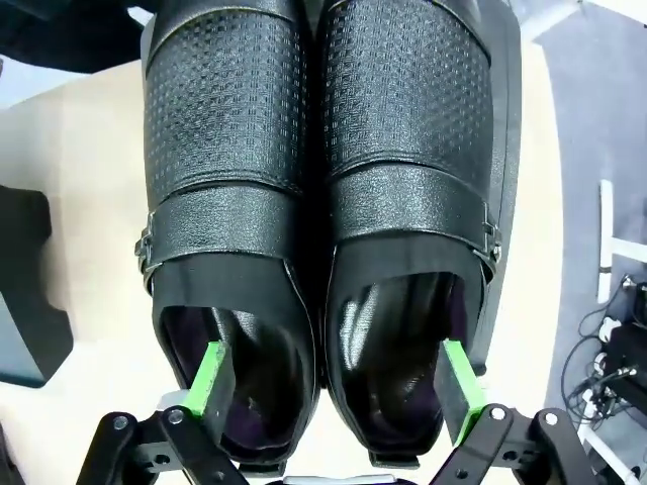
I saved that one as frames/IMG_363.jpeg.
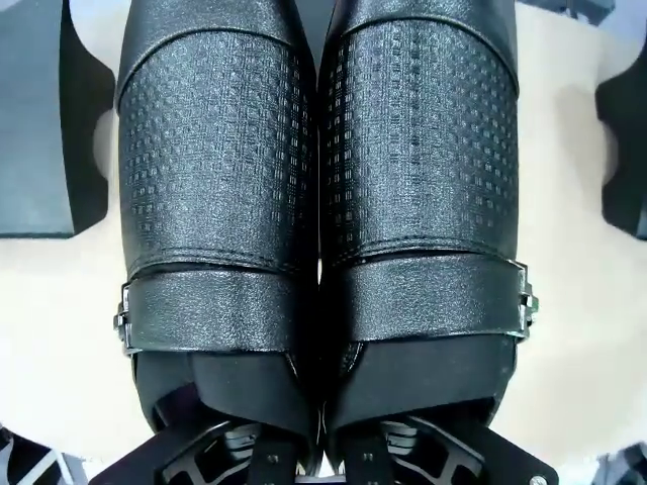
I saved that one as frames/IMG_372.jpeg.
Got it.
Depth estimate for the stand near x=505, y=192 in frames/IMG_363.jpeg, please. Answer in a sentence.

From where the picture was taken, the stand near x=505, y=192 in frames/IMG_363.jpeg is about 7.7 inches away.

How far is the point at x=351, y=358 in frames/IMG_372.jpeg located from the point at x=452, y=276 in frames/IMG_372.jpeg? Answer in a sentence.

The actual distance between the point at x=351, y=358 in frames/IMG_372.jpeg and the point at x=452, y=276 in frames/IMG_372.jpeg is close to 1.4 inches.

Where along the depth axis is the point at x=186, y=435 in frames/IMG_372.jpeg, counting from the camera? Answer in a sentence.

From where the picture was taken, the point at x=186, y=435 in frames/IMG_372.jpeg is about 3.4 inches away.

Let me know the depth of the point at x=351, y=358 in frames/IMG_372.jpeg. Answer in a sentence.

The point at x=351, y=358 in frames/IMG_372.jpeg appears at a camera distance of 3.8 inches.

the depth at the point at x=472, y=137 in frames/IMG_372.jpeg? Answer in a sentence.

Looking through the camera, the point at x=472, y=137 in frames/IMG_372.jpeg is about 3.7 inches away.

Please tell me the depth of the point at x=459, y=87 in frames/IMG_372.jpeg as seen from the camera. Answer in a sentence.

Judging by eye, the point at x=459, y=87 in frames/IMG_372.jpeg is 3.6 inches from the camera.

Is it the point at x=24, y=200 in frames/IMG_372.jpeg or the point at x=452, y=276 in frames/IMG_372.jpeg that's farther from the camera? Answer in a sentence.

Of the point at x=24, y=200 in frames/IMG_372.jpeg and the point at x=452, y=276 in frames/IMG_372.jpeg, the one farther from the camera is the point at x=24, y=200 in frames/IMG_372.jpeg.

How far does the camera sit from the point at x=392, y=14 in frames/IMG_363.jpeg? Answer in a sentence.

The range from the camera to the point at x=392, y=14 in frames/IMG_363.jpeg is 5.0 inches.

